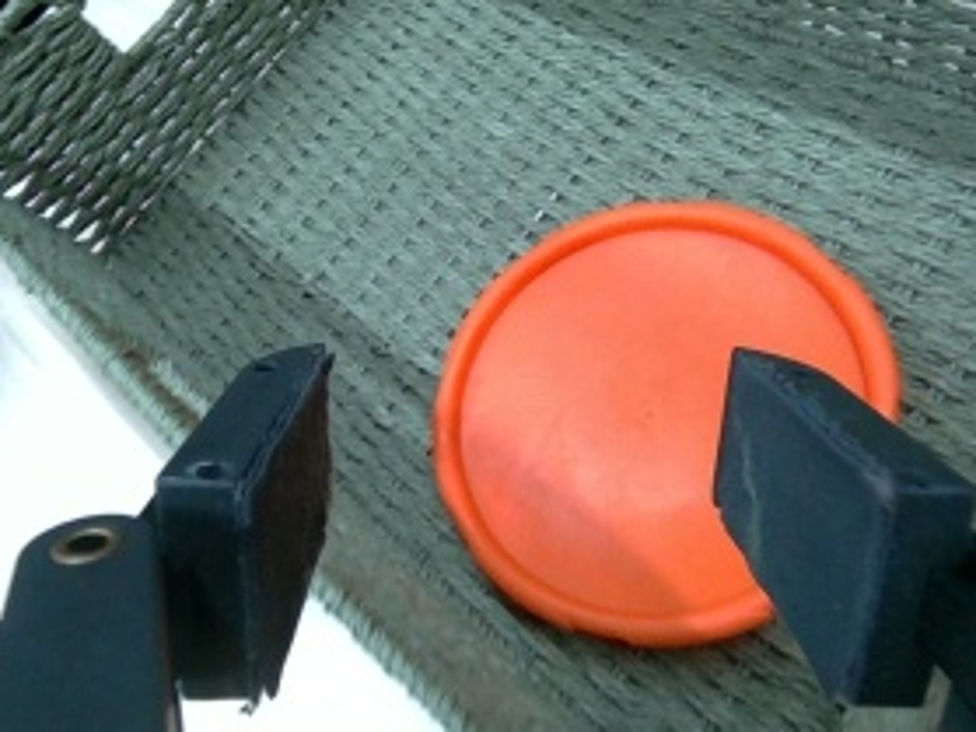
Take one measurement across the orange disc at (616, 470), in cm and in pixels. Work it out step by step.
True size ≈ 15.1 cm
Opposite edges: (529, 608), (776, 221)
Size in the image = sqrt((776 - 529)^2 + (608 - 221)^2) = 459 px
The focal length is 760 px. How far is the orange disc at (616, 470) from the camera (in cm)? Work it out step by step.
Depth = focal length * true size / size in the image = 760 * 15.1 / 459 = 25.0 cm
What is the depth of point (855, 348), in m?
0.237
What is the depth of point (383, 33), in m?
0.389
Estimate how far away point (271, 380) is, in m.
0.092
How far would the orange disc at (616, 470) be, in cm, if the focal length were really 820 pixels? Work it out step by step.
Depth = focal length * true size / size in the image = 820 * 15.1 / 459 = 27.0 cm
